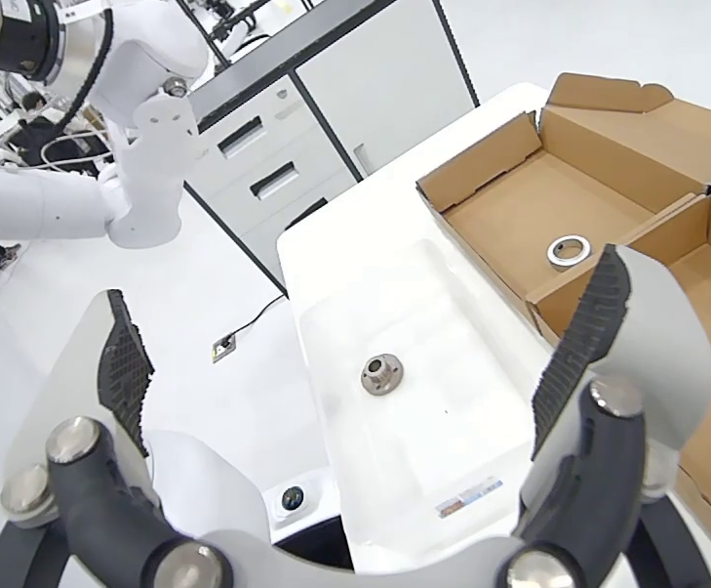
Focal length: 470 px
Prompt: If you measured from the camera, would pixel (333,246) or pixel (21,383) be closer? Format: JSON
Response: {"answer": "pixel (21,383)"}

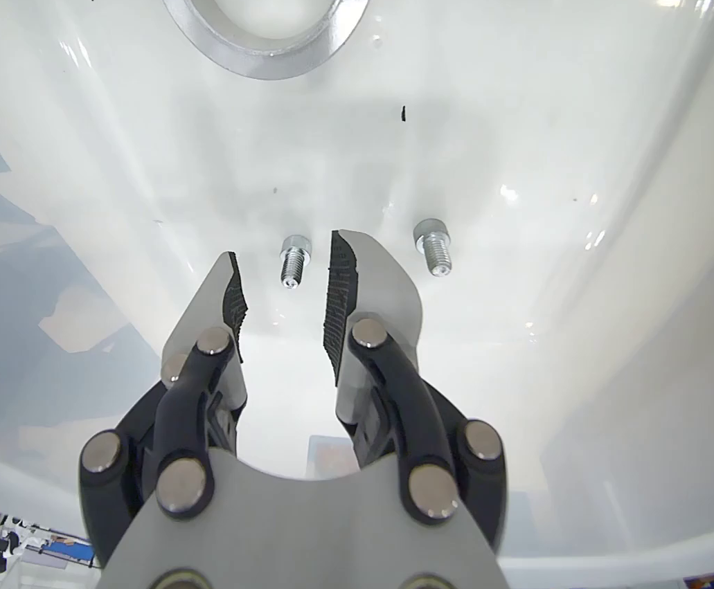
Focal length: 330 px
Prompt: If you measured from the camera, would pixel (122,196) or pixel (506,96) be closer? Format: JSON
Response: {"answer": "pixel (506,96)"}

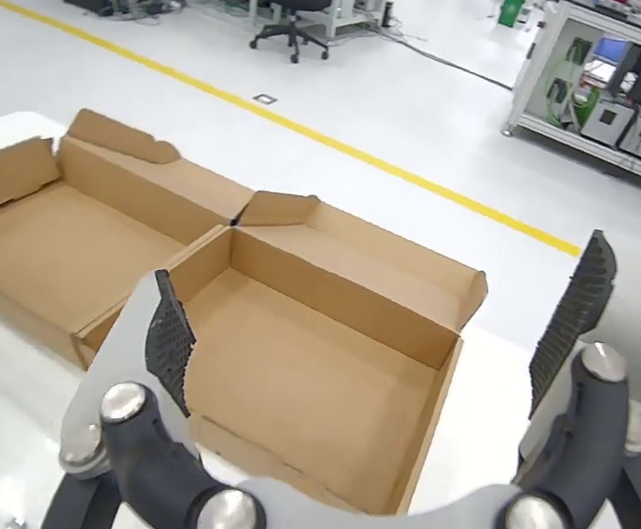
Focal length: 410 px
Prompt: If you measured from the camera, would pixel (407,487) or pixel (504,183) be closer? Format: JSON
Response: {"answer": "pixel (407,487)"}

